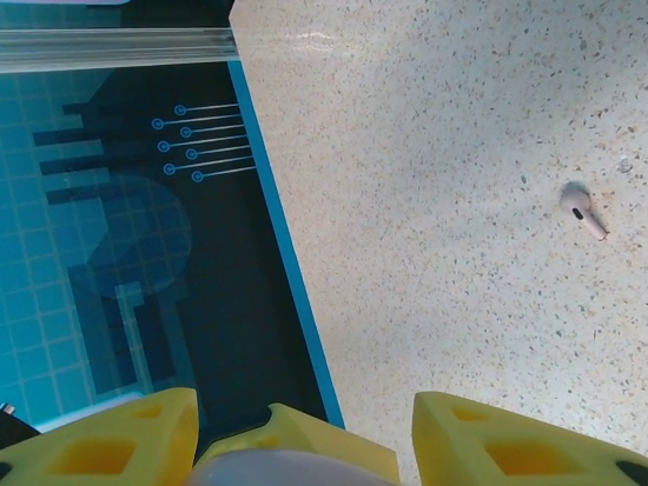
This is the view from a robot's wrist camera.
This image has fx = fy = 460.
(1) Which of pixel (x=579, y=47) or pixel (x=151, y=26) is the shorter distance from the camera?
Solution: Pixel (x=579, y=47)
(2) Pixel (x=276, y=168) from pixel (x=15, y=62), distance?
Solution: 38.4 cm
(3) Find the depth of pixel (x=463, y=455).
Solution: 6.9 cm
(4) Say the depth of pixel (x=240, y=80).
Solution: 72.8 cm
